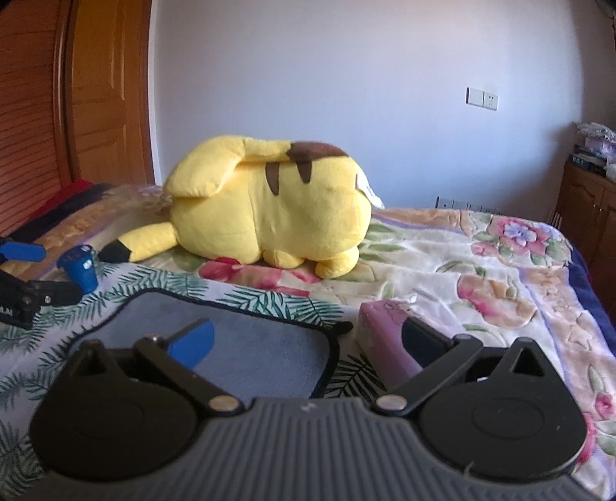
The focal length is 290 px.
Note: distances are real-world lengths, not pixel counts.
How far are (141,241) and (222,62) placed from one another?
51.27 inches

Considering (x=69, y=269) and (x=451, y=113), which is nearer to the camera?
(x=69, y=269)

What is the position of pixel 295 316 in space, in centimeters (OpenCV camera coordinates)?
(-1.8, 8.1, 35.8)

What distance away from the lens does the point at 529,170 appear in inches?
43.68

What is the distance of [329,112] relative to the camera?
4.189 feet

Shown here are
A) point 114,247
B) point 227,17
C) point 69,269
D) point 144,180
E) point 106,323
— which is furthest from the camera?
point 144,180

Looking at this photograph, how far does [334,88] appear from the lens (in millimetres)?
1214

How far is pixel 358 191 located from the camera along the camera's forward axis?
437 mm

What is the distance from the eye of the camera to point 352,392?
258 mm

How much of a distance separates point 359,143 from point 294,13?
30.56 inches

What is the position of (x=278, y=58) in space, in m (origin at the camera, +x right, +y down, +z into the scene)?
(-0.156, -0.978, 1.190)

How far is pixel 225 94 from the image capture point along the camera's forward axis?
133.7cm

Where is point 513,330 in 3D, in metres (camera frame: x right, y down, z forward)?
(0.310, 0.117, 0.343)

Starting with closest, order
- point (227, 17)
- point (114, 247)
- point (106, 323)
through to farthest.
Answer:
point (106, 323) < point (114, 247) < point (227, 17)

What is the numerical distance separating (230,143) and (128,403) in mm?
475

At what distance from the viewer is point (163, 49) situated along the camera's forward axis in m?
1.248

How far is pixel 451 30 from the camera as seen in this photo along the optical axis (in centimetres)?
91.4

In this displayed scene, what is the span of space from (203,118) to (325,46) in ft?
2.595

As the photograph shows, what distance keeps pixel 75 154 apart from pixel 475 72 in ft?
5.423

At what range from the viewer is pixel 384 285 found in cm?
44.9

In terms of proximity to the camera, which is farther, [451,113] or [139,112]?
[139,112]

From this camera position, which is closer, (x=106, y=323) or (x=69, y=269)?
(x=106, y=323)

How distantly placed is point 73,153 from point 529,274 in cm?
124.9
